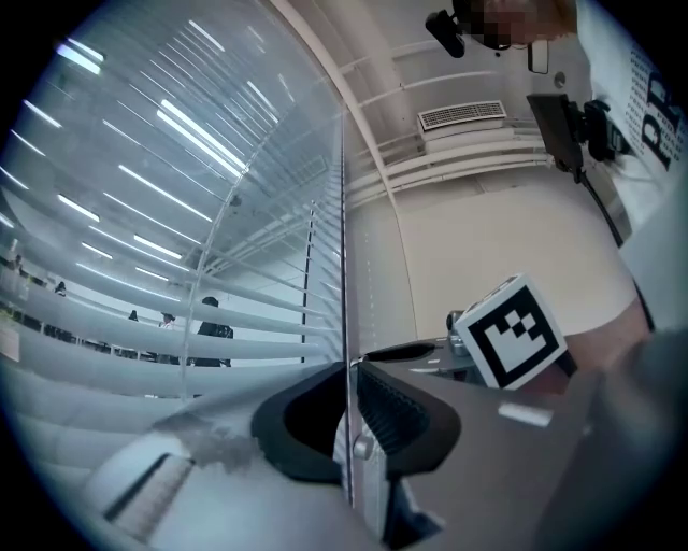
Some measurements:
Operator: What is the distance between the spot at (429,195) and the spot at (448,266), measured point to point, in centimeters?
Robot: around 94.6 centimeters
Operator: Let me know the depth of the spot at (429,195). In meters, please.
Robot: around 1.695 meters
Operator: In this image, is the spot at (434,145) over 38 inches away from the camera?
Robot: yes
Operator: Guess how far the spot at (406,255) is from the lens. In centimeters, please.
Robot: around 153.5 centimeters
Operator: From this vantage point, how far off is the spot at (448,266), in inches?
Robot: around 52.9 inches
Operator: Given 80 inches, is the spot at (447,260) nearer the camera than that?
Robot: yes
